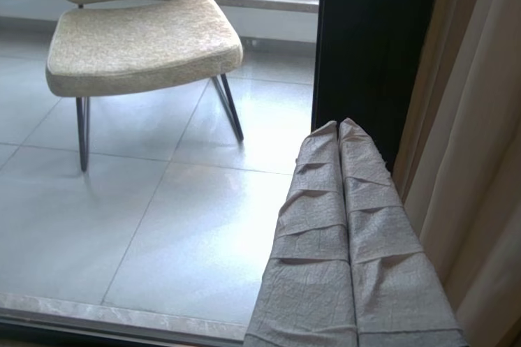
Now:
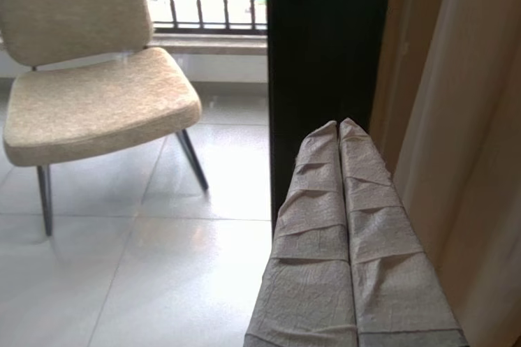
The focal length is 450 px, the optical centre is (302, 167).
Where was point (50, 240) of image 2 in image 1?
[85, 176]
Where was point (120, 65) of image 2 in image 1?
[164, 8]
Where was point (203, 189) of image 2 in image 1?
[238, 141]
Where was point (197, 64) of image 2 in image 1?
[242, 18]
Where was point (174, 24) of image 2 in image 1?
out of view
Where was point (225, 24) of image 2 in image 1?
out of view
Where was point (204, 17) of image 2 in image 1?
out of view
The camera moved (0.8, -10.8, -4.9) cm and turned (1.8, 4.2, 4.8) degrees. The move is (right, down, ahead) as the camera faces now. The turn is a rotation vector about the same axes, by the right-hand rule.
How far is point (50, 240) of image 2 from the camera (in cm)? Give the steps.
Match in image 1: (85, 176)
Lens distortion: small
Corrected for the turn = (85, 176) rotated by (-1.8, -4.2, -4.8) degrees = (45, 211)
Shift in y = 211 - 240 = -29 px
Pixels from centre = 211 - 167 = 44 px
Depth = (focal length · move down - pixels from centre · move ahead) / shift = (450 · (-10.8) - 44 · (-4.9)) / (-29) = (-4860 - (-215.6)) / (-29) = -4644.4 / (-29) = 160.2 cm
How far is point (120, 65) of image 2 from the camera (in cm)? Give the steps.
Match in image 1: (164, 8)
Lens distortion: small
Corrected for the turn = (164, 8) rotated by (-1.8, -4.2, -4.8) degrees = (116, 33)
Shift in y = 33 - 65 = -32 px
Pixels from centre = 33 - 167 = -134 px
Depth = (focal length · move down - pixels from centre · move ahead) / shift = (450 · (-10.8) - (-134) · (-4.9)) / (-32) = (-4860 - 656.6) / (-32) = -5516.6 / (-32) = 172.4 cm
